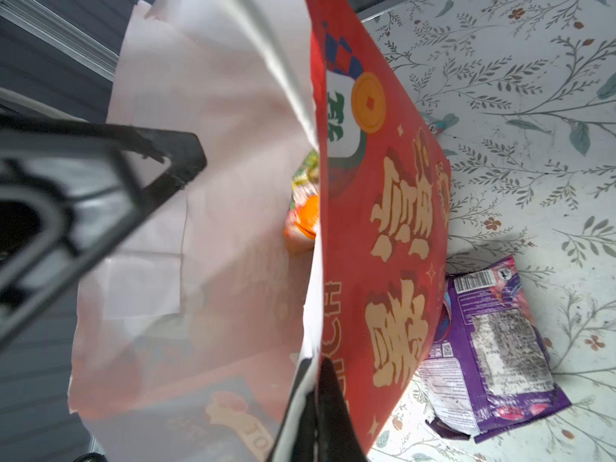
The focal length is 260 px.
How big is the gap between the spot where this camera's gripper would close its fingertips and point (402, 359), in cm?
6.1

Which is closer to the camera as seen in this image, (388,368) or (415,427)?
(388,368)

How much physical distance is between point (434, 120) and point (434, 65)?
0.079 metres

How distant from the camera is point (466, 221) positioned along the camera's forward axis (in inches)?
11.71

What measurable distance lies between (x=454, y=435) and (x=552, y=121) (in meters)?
0.319

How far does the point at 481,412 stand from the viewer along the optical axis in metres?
0.220

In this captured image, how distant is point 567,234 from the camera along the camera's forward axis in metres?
0.247

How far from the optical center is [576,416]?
224 millimetres

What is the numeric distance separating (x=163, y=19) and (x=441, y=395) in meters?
0.343

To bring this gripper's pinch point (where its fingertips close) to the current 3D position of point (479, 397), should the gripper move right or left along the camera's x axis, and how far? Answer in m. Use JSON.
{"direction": "right", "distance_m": 0.146}

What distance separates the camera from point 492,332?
0.751 ft

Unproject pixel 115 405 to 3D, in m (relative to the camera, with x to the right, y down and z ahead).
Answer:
(-0.112, 0.095, 0.158)

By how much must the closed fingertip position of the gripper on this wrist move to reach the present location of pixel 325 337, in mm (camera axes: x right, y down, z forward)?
(1, -17, -12)

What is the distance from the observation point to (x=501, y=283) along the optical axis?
239mm

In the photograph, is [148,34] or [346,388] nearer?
[346,388]

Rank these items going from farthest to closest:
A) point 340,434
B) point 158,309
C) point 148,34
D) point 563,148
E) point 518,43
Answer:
point 518,43 > point 563,148 > point 158,309 > point 148,34 > point 340,434

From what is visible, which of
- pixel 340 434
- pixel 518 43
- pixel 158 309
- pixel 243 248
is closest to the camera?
pixel 340 434

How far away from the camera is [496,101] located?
30.0cm

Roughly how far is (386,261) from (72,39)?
33.46 inches

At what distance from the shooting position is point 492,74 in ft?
1.008

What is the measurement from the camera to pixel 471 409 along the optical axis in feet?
0.742

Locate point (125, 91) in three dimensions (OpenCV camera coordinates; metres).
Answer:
(-0.098, -0.070, 0.144)

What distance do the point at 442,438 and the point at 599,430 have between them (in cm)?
13.1

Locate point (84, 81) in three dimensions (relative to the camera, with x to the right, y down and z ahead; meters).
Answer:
(-0.528, -0.331, 0.634)

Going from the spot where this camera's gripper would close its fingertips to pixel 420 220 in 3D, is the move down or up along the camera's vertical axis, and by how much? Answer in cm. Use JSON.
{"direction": "up", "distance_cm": 5.5}

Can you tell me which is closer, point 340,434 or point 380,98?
point 340,434

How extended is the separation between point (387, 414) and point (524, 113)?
13.13 inches
